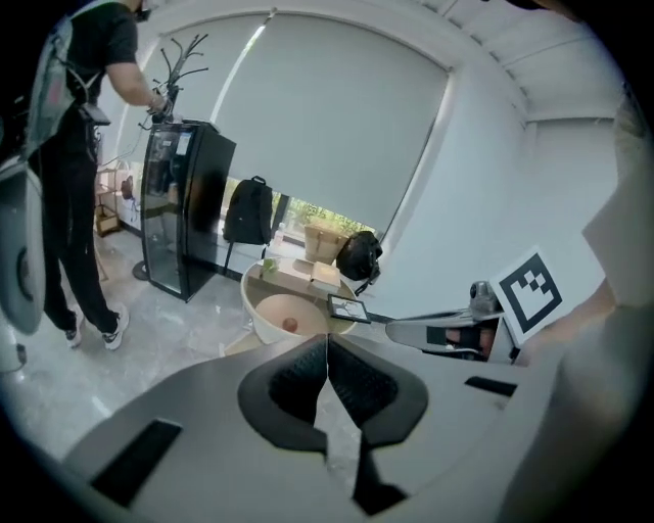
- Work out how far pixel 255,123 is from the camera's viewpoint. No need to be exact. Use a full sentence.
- The distance between the camera and pixel 255,123 comes out to 1.01 m.
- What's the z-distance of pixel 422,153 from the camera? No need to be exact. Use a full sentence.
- Relative to the camera, pixel 422,153 sits at a depth of 1.12 m.
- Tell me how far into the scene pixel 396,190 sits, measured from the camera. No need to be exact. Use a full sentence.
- The estimated depth of pixel 396,190 from the camera is 1.25 m.
